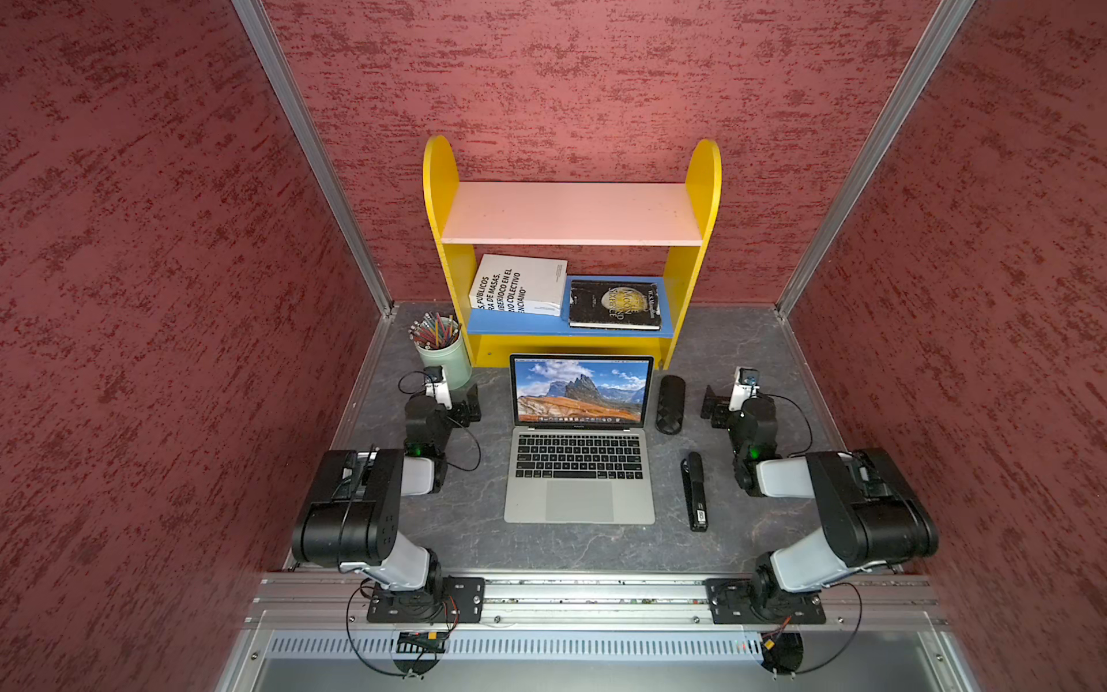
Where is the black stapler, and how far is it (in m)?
(698, 516), 0.821 m
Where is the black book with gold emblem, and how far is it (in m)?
(614, 305), 1.009 m
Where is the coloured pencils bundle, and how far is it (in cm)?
(435, 331), 96.7 cm
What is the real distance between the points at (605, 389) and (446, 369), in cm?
33.7
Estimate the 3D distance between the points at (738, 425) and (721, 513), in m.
0.23
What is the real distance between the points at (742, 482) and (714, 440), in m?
0.25
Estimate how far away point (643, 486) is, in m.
0.89
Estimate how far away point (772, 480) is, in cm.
66.4
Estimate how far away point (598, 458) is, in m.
0.92
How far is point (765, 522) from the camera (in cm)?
85.0
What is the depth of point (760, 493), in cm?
69.0
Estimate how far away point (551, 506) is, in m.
0.86
